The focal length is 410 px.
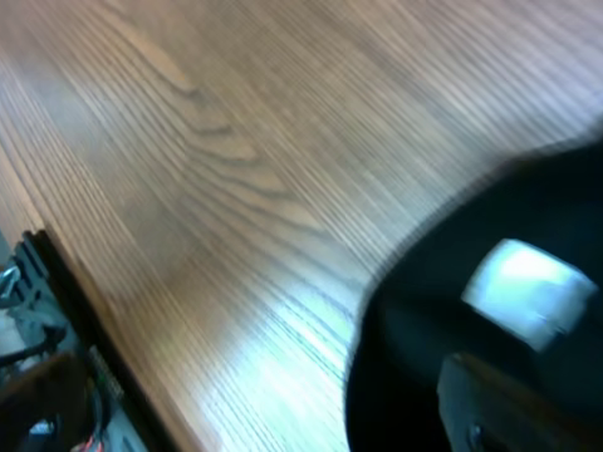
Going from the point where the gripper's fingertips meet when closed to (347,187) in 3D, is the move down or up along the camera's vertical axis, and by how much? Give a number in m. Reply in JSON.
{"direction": "up", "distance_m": 0.056}

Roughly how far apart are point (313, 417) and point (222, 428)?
74 mm

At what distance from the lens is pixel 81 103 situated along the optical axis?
1.066 ft

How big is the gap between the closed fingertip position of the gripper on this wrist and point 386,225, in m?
0.15

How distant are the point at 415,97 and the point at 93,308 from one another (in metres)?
0.30

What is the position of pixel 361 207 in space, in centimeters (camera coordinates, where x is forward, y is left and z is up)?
(23.1, -3.3, 1.0)

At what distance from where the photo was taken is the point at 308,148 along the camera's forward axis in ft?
0.79

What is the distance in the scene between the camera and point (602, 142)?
18.1 cm

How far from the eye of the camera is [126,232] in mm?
312

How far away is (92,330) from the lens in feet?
1.08

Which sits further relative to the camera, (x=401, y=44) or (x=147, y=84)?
(x=147, y=84)

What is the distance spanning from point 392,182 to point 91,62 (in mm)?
264

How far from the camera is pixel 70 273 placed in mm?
346

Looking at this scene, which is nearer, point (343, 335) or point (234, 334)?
point (343, 335)

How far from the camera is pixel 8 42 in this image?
0.36 m

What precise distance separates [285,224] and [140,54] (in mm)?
173

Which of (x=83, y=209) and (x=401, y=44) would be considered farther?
(x=83, y=209)

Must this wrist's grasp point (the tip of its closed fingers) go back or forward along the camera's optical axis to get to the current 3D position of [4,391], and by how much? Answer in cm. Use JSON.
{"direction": "back", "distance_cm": 2.9}

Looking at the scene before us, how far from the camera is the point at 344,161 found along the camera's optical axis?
233mm

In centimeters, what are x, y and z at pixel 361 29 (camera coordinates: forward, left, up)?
(22.3, -3.2, 10.6)

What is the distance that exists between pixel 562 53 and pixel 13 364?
1.213ft

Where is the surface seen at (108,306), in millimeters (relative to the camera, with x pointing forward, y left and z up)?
(328, 162, -68)

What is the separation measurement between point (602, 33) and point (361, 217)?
129 mm

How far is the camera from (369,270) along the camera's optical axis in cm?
23.1

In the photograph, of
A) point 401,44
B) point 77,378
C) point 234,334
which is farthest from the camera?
point 234,334

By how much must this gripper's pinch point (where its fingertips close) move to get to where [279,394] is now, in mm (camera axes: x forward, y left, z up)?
(167, 5, -74)

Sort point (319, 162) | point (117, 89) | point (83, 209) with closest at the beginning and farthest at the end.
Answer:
point (319, 162)
point (117, 89)
point (83, 209)
